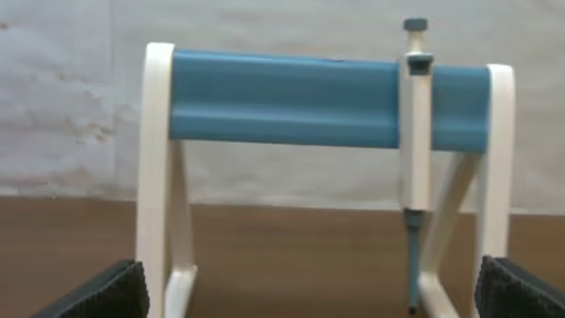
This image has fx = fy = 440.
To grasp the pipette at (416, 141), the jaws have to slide right.
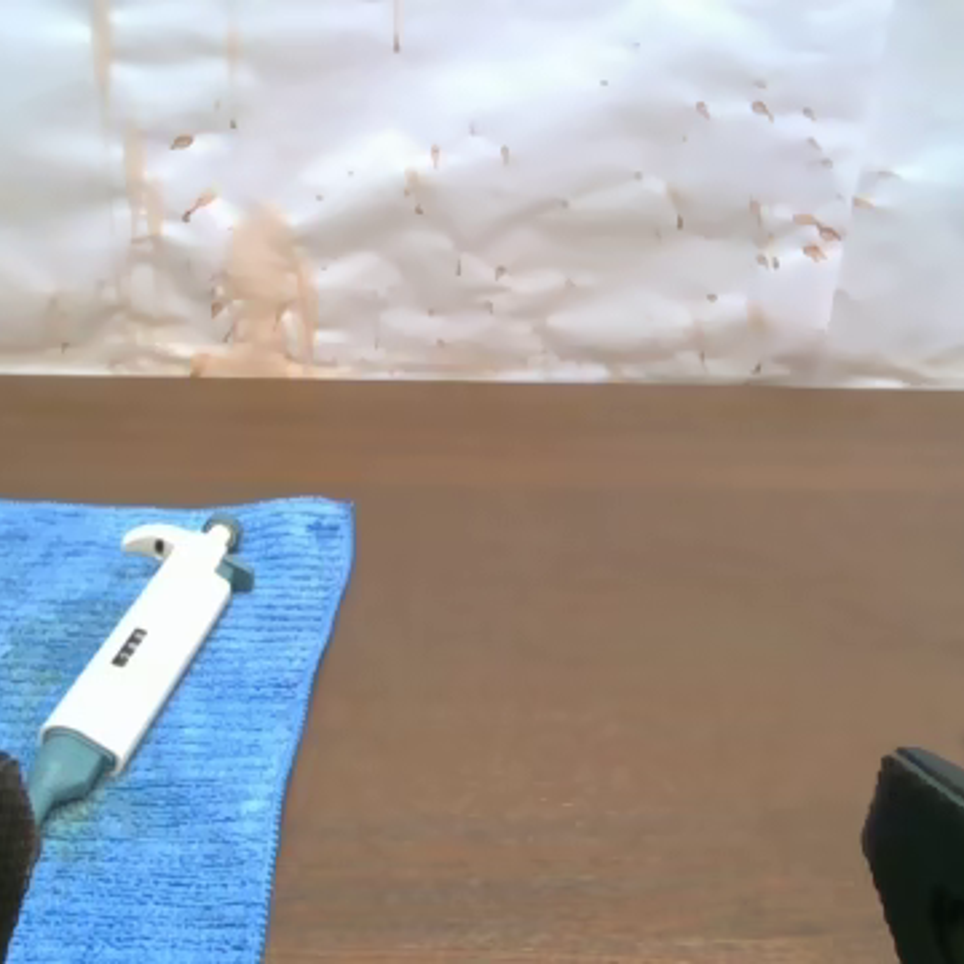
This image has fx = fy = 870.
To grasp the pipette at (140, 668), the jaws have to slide left.
